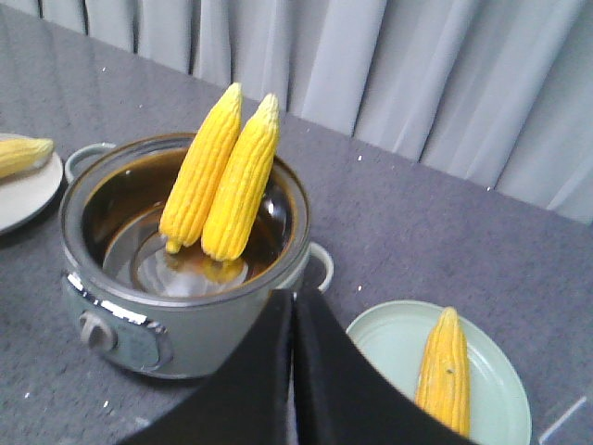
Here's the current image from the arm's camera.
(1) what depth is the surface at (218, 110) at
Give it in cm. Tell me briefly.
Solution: Seen from the camera, the surface at (218, 110) lies at a depth of 49 centimeters.
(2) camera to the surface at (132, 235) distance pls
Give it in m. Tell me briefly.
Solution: From the viewpoint of this photo, the surface at (132, 235) is 0.51 meters away.
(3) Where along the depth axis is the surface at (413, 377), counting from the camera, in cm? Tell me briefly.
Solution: From the viewpoint of this photo, the surface at (413, 377) is 49 centimeters away.
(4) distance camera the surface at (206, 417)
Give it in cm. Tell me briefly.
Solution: Along the camera's viewing axis, the surface at (206, 417) is 6 centimeters out.
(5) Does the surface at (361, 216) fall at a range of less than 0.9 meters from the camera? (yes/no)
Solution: yes
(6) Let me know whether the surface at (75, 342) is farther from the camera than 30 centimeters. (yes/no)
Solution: yes
